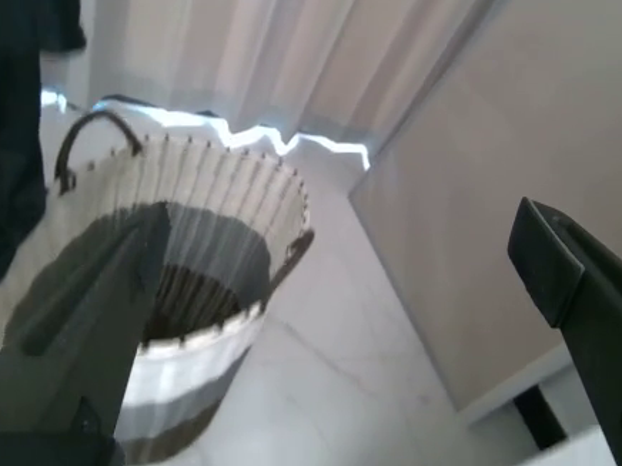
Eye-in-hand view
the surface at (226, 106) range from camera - 1.528 metres.
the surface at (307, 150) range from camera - 1.654 metres.
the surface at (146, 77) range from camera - 1.402 metres.
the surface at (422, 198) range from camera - 1.310 metres.
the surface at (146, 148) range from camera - 0.713 metres.
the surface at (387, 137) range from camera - 1.764 metres.
